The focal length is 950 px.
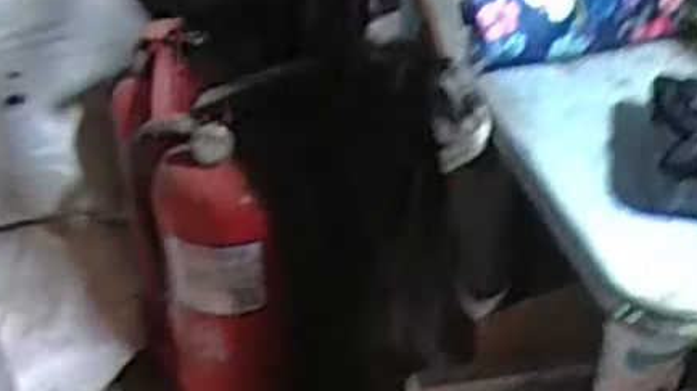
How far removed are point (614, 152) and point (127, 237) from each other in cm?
65.9

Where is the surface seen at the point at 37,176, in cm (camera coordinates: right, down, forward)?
(-33.3, -2.1, 102.1)

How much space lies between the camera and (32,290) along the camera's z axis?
3.242 ft

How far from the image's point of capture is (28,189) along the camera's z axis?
101.2cm

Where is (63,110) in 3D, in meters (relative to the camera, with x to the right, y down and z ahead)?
(-0.307, -0.092, 1.026)

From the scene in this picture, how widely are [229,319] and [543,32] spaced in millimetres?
462

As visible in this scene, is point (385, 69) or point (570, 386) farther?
point (570, 386)

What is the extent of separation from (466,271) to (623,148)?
287 millimetres

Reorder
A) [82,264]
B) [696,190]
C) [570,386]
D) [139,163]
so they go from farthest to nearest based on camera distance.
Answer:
[82,264], [139,163], [570,386], [696,190]

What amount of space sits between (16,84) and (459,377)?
67.8 cm

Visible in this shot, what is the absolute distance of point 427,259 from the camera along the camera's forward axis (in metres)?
0.809

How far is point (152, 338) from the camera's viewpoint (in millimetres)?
1137

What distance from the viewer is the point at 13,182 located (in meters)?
1.011

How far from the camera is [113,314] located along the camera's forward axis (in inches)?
45.06

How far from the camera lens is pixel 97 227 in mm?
1048

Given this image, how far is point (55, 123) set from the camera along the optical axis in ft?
3.325

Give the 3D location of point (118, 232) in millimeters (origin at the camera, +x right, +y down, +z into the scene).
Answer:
(-253, 41, 1047)

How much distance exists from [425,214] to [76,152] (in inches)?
17.74

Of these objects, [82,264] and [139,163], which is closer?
[139,163]

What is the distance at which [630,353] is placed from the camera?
1.881 feet

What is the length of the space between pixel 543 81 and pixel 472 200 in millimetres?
154

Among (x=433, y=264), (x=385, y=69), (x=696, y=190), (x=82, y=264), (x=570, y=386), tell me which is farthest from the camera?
(x=82, y=264)
